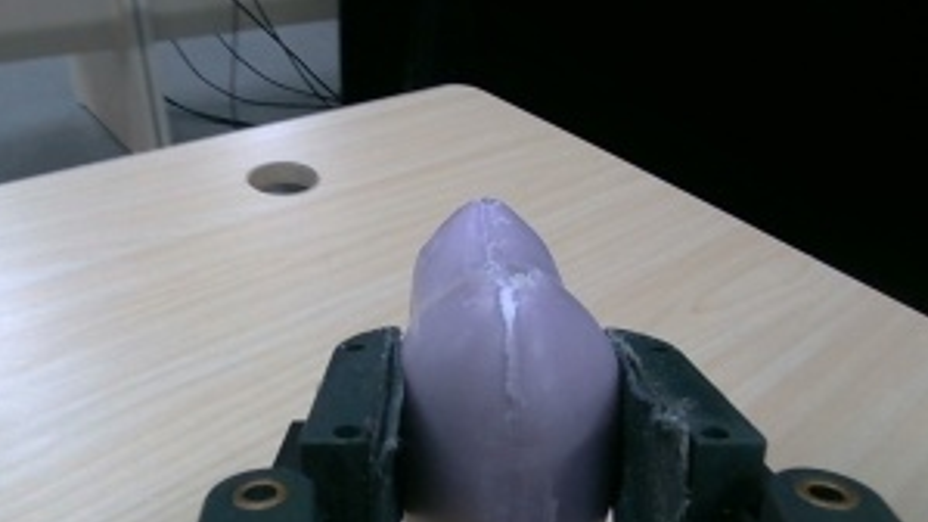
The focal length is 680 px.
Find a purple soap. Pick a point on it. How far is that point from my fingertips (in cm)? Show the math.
Where the fingertips would meet: at (504, 380), depth ~ 11.4 cm
Purple soap: at (507, 358), depth ~ 8.1 cm
Ahead = object depth - fingertip depth = 8.1 - 11.4 = -3.3 cm
Right of the fingertips ~ -0.2 cm
Down from the fingertips ~ -0.5 cm
Total distance = sqrt(ahead**2 + right**2 + down**2) = sqrt((-3.3)**2 + (-0.2)**2 + (-0.5)**2) = 3.3 cm
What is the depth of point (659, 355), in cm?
9.4
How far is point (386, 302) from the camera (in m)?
0.389
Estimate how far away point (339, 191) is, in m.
0.483
